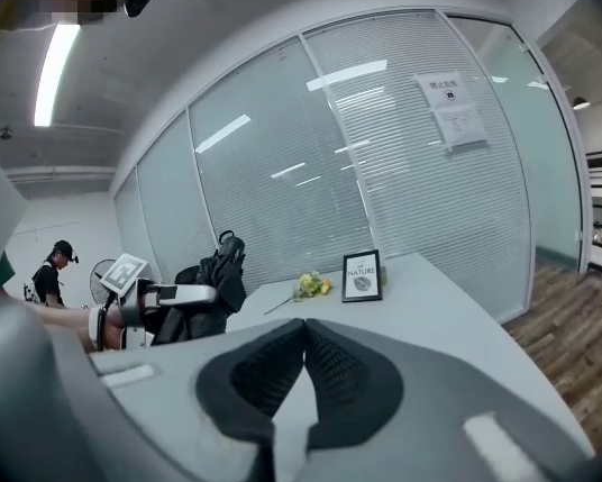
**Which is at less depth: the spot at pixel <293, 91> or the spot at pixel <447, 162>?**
The spot at pixel <447, 162>

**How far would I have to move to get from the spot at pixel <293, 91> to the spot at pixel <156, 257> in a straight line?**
209.1 cm

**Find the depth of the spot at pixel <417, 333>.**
34.2 cm

